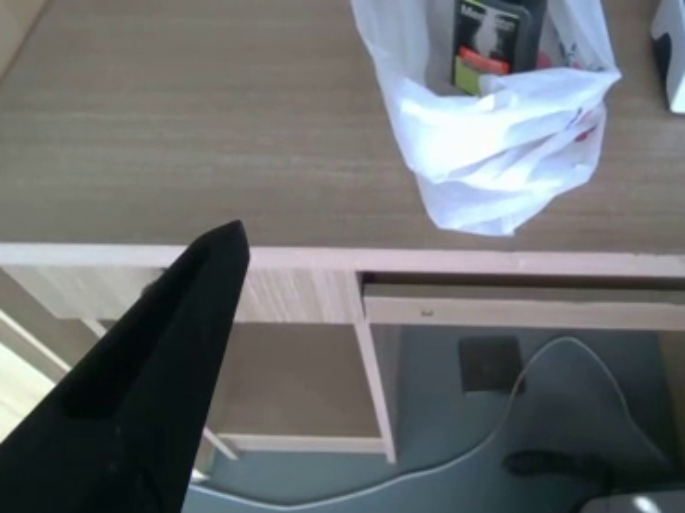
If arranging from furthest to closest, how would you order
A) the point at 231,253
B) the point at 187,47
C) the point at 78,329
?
1. the point at 78,329
2. the point at 187,47
3. the point at 231,253

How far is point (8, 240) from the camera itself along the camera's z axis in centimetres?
46.7

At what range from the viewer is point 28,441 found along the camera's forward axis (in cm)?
8.2

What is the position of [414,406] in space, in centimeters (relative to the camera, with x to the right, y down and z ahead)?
(13.0, 26.5, 106.6)

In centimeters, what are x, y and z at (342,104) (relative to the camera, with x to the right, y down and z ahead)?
(0.2, -12.5, 51.3)

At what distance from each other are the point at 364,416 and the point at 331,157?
58.6 centimetres

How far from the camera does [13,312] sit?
587mm

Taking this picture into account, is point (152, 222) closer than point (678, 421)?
Yes

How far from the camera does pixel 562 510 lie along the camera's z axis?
3.081ft

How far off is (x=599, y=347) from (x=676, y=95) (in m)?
0.72

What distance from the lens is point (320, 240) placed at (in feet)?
1.43

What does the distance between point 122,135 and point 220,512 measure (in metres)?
0.72

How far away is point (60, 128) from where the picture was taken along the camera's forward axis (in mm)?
529

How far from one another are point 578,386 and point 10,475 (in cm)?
108.7

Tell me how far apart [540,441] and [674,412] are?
0.792 feet

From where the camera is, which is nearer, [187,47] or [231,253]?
[231,253]

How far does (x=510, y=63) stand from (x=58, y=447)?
436mm

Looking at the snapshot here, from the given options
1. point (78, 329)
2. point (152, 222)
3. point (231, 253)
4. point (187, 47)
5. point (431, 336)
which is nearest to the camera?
point (231, 253)

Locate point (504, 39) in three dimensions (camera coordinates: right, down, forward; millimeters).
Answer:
(119, -157, 437)

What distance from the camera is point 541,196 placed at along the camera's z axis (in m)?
0.38

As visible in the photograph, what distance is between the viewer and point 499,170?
1.228 feet

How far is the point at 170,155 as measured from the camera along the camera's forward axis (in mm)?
499

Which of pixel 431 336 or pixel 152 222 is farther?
pixel 431 336
